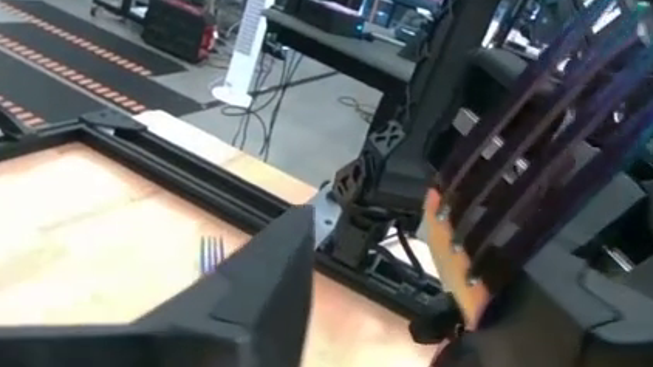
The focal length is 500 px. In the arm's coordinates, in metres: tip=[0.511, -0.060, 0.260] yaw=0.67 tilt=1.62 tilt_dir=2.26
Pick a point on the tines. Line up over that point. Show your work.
Tines: at (579, 126)
Going straight down, the gripper lands: below the image
Offset right in the image ≈ 0.016 m
Offset up in the image ≈ -0.022 m (as if seen from straight overhead; perspective puts the point's pixel above the landing spot)
Image right, in the arm's axes = (cos(yaw), sin(yaw)) = (cos(0.67), sin(0.67)) = (0.784, 0.621)
Image up, in the arm's axes = (-sin(yaw), cos(yaw)) = (-0.621, 0.784)
Move = offset right · image right + offset up · image up = 0.016 · (0.784, 0.621) + (-0.022) · (-0.621, 0.784) = (0.026, -0.007) m
Goal = tip + move = (0.511, -0.060) + (0.026, -0.007) = (0.537, -0.067) m
Distance to move = √(0.026² + (-0.007)²) = 0.027 m
Lined up before moving (within 0.02 m)? 0.027 ≥ 0.02, so no
